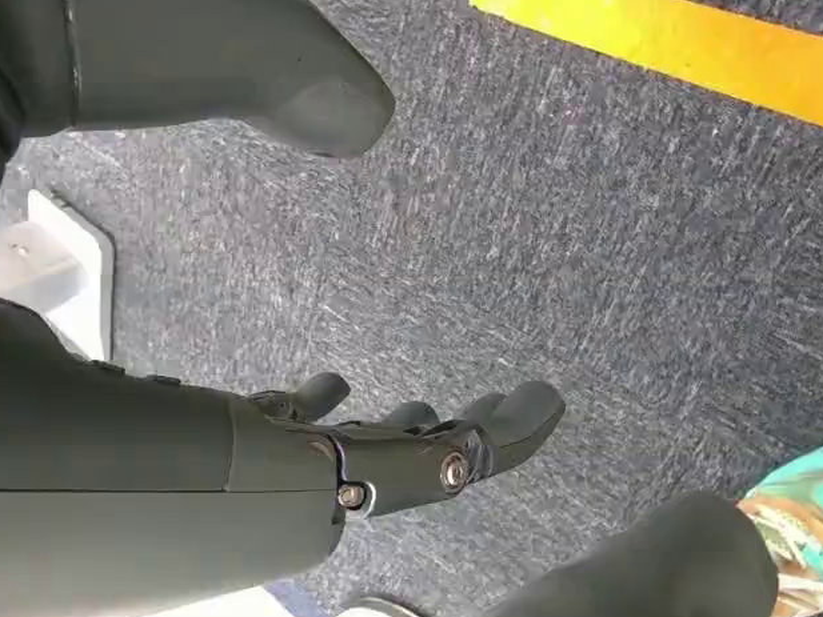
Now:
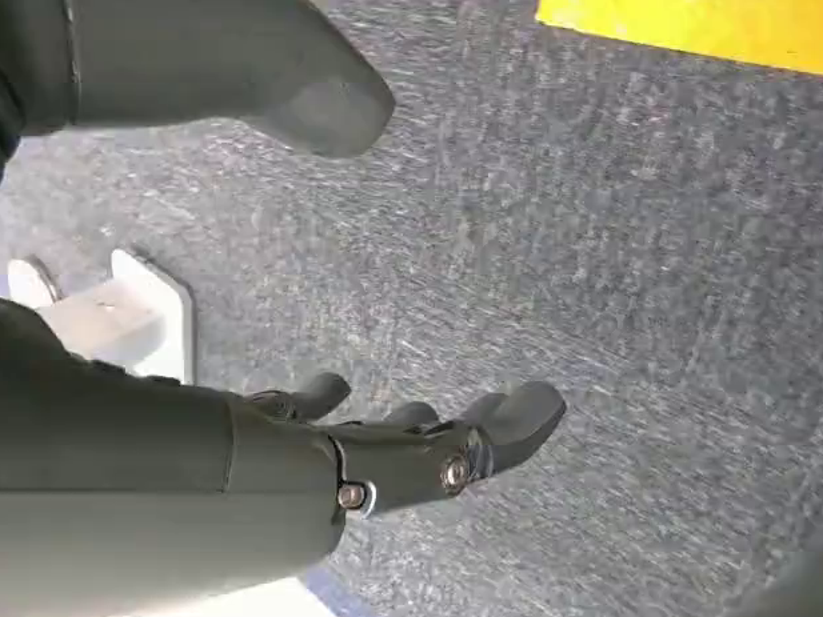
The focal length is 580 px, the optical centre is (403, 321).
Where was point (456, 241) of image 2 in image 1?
[381, 212]
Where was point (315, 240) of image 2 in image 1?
[243, 198]
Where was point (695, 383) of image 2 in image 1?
[587, 360]
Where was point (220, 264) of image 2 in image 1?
[145, 214]
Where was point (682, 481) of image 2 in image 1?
[568, 449]
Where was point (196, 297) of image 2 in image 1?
[117, 247]
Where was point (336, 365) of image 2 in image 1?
[258, 325]
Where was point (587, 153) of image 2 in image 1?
[507, 138]
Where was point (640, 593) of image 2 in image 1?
[526, 549]
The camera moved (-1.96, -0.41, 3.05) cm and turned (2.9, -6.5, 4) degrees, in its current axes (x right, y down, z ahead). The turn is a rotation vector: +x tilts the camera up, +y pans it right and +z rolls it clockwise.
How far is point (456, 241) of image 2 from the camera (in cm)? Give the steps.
Match in image 1: (381, 212)
Lens distortion: small
Corrected for the turn = (381, 212) rotated by (-2.9, 6.5, -4) degrees = (440, 241)
Shift in x = 440 - 456 = -16 px
Pixels from centre = 440 - 403 = 37 px
Depth = (focal length * move right - pixels from centre * move ahead) / shift = (580 * (-1.96) - 37 * 3.05) / (-16) = (-1136.8 - 112.85) / (-16) = -1249.65 / (-16) = 78.1 cm
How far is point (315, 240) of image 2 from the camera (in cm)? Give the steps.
Match in image 1: (243, 198)
Lens distortion: small
Corrected for the turn = (243, 198) rotated by (-2.9, 6.5, -4) degrees = (306, 240)
Shift in x = 306 - 315 = -9 px, too small to triangulate
Depth ≈ 98.3 cm
